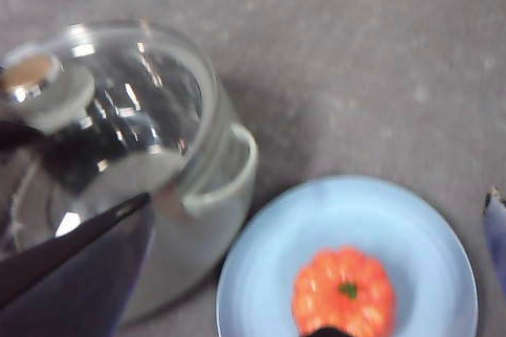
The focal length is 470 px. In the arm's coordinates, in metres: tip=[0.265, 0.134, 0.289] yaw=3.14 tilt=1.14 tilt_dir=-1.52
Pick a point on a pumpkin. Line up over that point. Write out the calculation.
Pumpkin: pixel (344, 294)
Where the gripper would land: below the image
Offset right in the image ≈ -0.003 m
Offset up in the image ≈ 0.065 m
Image right, in the arm's axes = (cos(yaw), sin(yaw)) = (cos(3.14), sin(3.14)) = (-1.000, 0.002)
Image up, in the arm's axes = (-sin(yaw), cos(yaw)) = (-0.002, -1.000)
Move = offset right × image right + offset up × image up = -0.003 × (-1.000, 0.002) + 0.065 × (-0.002, -1.000) = (0.003, -0.065) m
Target = tip + move = (0.265, 0.134) + (0.003, -0.065) = (0.268, 0.069) m
Distance to move = √(0.003² + (-0.065)²) = 0.065 m
Lined up already (within 0.02 m)? 0.065 ≥ 0.02, so no
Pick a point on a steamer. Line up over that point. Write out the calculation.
Steamer: pixel (202, 211)
Where the gripper would land: below the image
Offset right in the image ≈ -0.099 m
Offset up in the image ≈ 0.107 m
Image right, in the arm's axes = (cos(yaw), sin(yaw)) = (cos(3.14), sin(3.14)) = (-1.000, 0.002)
Image up, in the arm's axes = (-sin(yaw), cos(yaw)) = (-0.002, -1.000)
Move = offset right × image right + offset up × image up = -0.099 × (-1.000, 0.002) + 0.107 × (-0.002, -1.000) = (0.099, -0.107) m
Target = tip + move = (0.265, 0.134) + (0.099, -0.107) = (0.364, 0.027) m
Distance to move = √(0.099² + (-0.107)²) = 0.146 m
Lined up already (within 0.02 m)? 0.146 ≥ 0.02, so no
